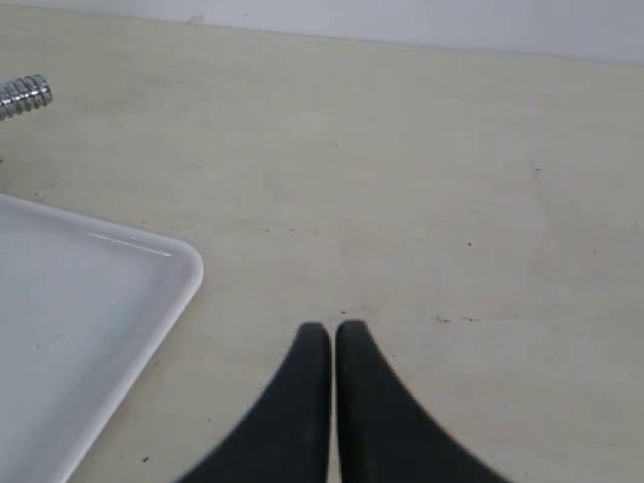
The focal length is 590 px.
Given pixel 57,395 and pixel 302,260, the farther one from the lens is pixel 302,260.
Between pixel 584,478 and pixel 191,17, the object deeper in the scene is pixel 191,17.
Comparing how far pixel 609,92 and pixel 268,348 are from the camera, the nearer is pixel 268,348.
